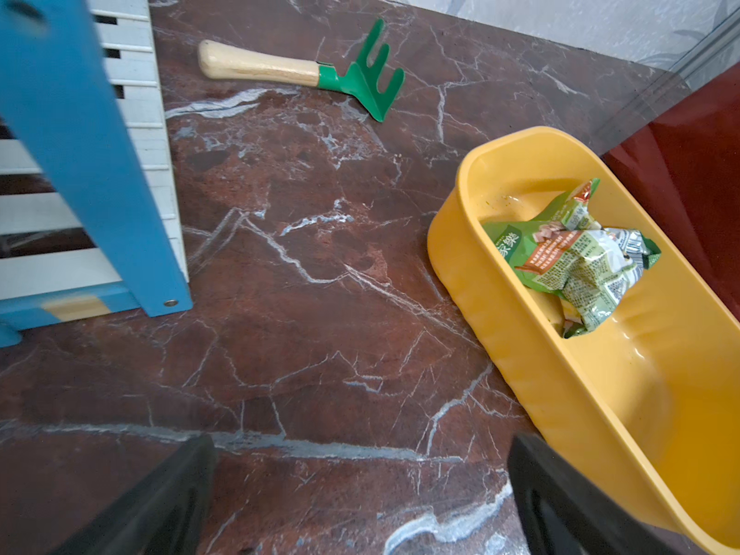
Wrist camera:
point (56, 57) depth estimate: 0.057 m.
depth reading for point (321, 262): 0.207 m.
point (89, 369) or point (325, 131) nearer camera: Point (89, 369).
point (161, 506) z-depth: 0.070 m.
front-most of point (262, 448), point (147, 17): Point (262, 448).
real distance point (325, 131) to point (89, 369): 0.212 m.
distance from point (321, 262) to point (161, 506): 0.150 m.
